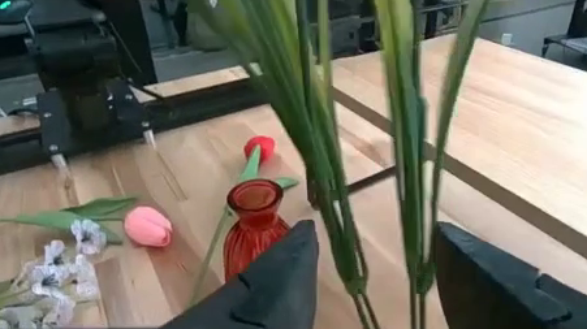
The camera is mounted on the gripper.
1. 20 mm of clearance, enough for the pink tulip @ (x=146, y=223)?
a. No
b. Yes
a
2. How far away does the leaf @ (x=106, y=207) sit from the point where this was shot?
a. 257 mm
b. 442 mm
b
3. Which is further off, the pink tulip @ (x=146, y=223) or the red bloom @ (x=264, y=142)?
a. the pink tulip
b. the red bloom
b
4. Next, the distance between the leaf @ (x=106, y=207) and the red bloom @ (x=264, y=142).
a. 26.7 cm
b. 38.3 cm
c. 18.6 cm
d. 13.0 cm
c
